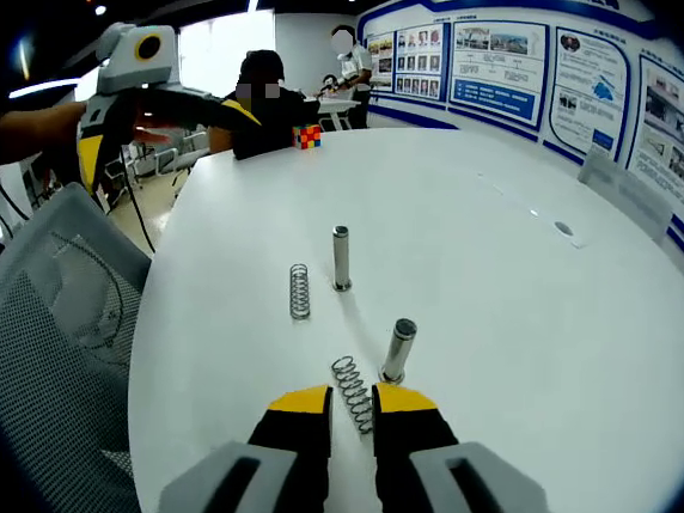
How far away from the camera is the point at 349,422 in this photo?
127 mm

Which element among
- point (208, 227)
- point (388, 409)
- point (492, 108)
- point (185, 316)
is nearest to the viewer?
point (388, 409)

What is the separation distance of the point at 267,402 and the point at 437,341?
0.417 ft

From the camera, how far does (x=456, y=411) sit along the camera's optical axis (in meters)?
0.126

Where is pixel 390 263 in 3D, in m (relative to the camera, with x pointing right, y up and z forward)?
(0.047, -0.007, 0.240)

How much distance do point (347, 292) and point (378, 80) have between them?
14.175ft

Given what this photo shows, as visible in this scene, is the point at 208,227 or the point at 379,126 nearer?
the point at 208,227

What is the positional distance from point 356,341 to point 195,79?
490.3cm

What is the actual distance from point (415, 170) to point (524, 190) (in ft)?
0.789

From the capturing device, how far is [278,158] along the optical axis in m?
0.537

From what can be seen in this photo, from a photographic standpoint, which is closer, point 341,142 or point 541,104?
point 341,142

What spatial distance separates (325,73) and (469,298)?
4.911m

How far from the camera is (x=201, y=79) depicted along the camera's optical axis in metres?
3.035

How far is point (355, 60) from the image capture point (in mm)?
1942

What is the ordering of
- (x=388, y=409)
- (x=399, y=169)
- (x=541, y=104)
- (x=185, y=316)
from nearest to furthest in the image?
(x=388, y=409)
(x=185, y=316)
(x=399, y=169)
(x=541, y=104)

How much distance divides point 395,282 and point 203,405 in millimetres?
184

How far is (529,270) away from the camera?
226mm

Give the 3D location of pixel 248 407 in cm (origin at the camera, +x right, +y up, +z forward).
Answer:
(-6.2, -9.6, 13.4)

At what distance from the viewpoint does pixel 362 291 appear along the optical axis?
21.3 centimetres

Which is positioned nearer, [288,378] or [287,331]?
[288,378]

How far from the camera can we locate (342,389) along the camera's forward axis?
0.466 feet

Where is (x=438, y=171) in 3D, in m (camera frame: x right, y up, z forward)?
(0.186, 0.168, 0.450)

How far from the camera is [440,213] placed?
319 millimetres
